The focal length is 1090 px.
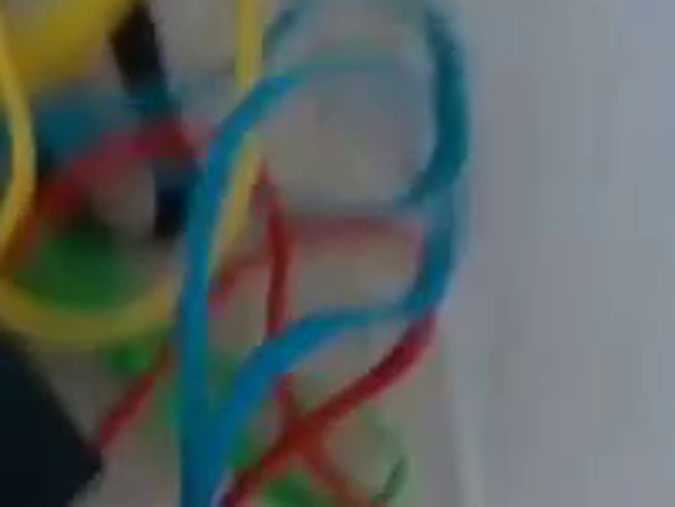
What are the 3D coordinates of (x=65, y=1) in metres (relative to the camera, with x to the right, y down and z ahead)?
(-0.035, -0.033, 0.142)

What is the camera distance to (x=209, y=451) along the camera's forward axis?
141 millimetres

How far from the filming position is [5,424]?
0.132 metres

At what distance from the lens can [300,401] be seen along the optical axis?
0.510 feet

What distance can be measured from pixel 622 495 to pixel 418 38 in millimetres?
72

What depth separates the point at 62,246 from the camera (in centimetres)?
14.3

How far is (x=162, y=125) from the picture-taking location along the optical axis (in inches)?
5.76

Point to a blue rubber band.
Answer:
[320,75]

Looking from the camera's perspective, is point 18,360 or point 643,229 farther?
point 643,229

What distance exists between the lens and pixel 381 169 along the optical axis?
15.7cm

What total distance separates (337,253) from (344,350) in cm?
1.4

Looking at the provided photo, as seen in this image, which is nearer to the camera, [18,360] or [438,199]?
[18,360]

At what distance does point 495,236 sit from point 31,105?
0.067 m

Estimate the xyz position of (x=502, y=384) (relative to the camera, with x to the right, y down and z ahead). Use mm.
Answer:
(22, 19, 164)

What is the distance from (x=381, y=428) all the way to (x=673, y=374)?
4.3 cm

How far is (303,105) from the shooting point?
0.154 m

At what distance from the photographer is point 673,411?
0.562ft
